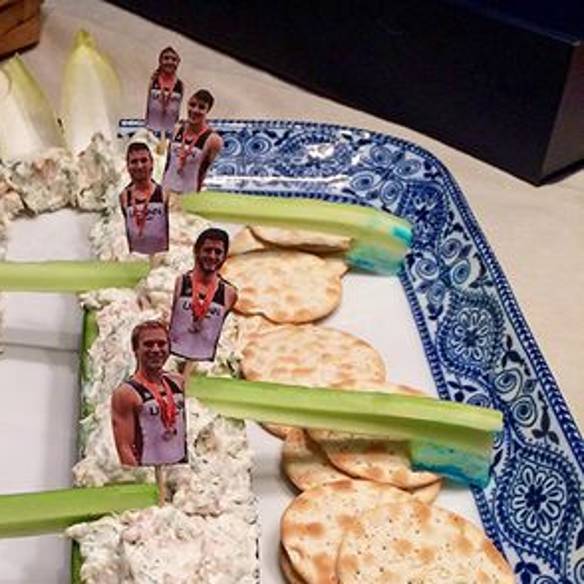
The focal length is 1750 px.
Tell me the distance between pixel (249, 255) and the photo cutout of rower @ (149, 404).
(1) 5.6cm (2) 11.8cm (3) 24.9cm (4) 2.7cm
3

From the camera, how far is the photo cutout of rower @ (149, 404)?
(1) 31.2cm (2) 58.1cm
2

Pixel (249, 255) closer than pixel (398, 541)?
(1) No (2) Yes
1

What depth does the camera see pixel (153, 265) at?
(1) 192.5cm (2) 118.6cm (3) 73.1cm
3

